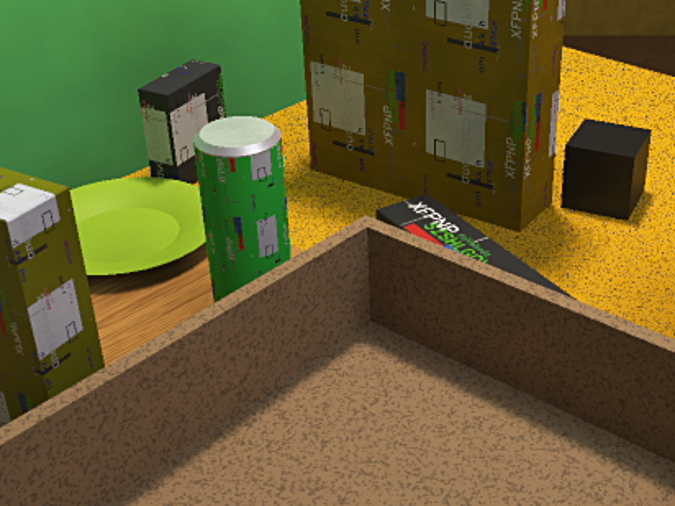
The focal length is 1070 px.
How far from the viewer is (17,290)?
534 millimetres

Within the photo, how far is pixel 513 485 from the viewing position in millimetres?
574

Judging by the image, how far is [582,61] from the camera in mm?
1104

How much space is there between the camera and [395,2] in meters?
0.78

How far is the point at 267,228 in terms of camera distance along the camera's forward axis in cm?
67.5

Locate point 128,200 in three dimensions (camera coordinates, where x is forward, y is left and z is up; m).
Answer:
(0.863, 0.162, 0.041)

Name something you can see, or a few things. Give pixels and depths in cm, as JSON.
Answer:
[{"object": "plate", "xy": [136, 223], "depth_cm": 83.8}]

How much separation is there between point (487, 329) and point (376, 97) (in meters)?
0.26

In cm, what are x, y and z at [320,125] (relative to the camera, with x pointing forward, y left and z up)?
(88.3, 1.3, 10.4)

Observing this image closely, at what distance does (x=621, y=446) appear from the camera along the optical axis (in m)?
0.59

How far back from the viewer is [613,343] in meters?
0.57

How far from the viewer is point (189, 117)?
34.35 inches
